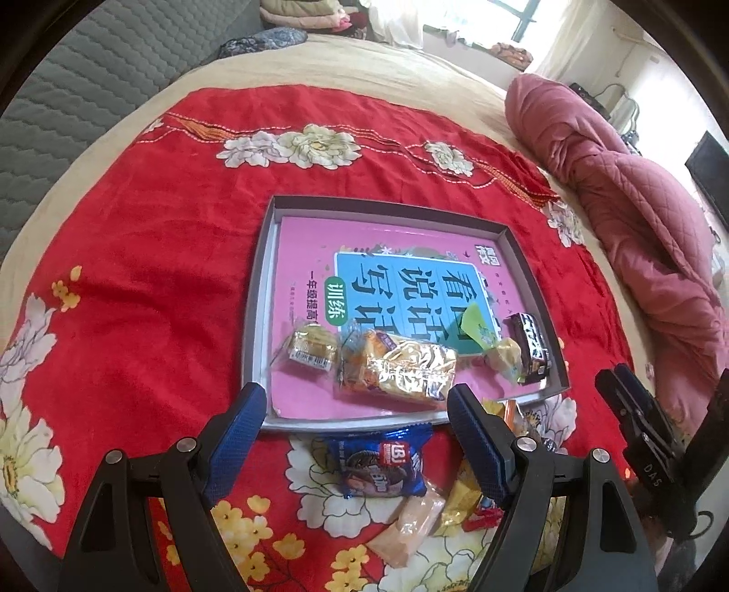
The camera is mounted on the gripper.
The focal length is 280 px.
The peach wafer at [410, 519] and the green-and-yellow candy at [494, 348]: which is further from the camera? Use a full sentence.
From the camera's viewpoint, the farther of the peach wafer at [410, 519] and the green-and-yellow candy at [494, 348] is the green-and-yellow candy.
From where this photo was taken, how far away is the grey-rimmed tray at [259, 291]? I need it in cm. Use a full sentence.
The distance from the camera to the grey-rimmed tray at [259, 291] is 22.9 centimetres.
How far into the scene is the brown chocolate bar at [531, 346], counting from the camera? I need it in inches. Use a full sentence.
Measured from the camera, the brown chocolate bar at [531, 346] is 9.9 inches away.
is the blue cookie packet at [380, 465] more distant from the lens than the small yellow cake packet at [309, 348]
No.
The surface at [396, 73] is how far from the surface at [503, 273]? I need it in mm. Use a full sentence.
The segment joining the surface at [503, 273] and the surface at [396, 73] has a length of 841 millimetres.
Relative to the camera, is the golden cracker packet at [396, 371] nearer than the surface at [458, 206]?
Yes.
